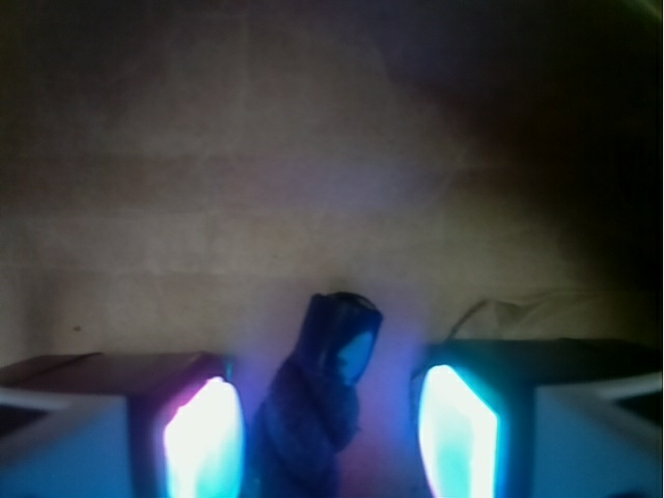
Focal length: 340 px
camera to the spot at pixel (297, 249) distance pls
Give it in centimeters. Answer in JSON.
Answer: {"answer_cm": 6.5}
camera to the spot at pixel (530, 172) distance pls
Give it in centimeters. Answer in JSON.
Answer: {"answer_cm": 6.4}
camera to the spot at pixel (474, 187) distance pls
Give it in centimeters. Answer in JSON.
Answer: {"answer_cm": 6.5}
